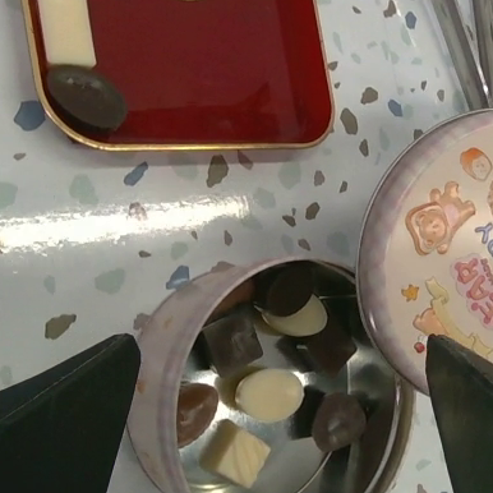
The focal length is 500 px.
1. To blur out the round lid for privacy, which half of the image can stay sharp, right or left?
left
2. Which side of the photo is the round lid on, left or right?
right
